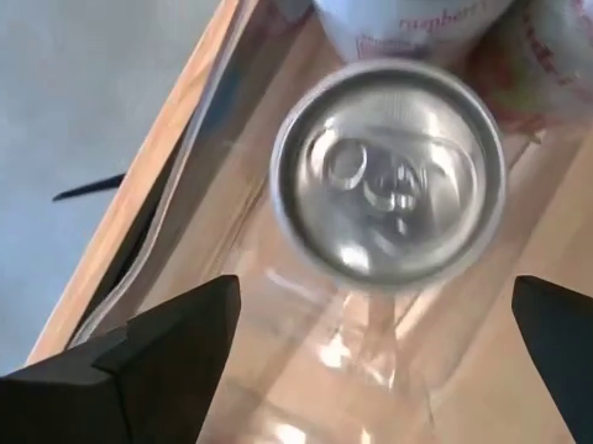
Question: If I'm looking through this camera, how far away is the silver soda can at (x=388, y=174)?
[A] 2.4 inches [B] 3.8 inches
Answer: [B] 3.8 inches

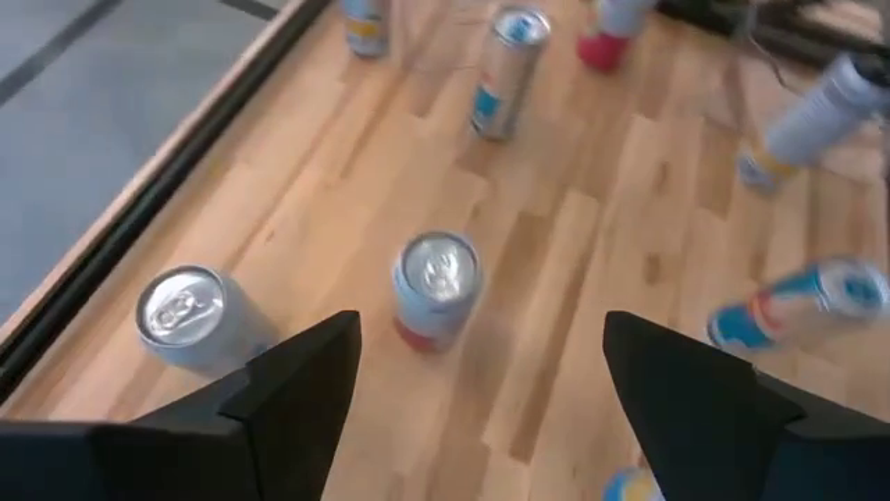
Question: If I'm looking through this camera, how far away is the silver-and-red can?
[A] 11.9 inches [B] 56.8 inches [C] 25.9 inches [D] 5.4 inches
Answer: [A] 11.9 inches

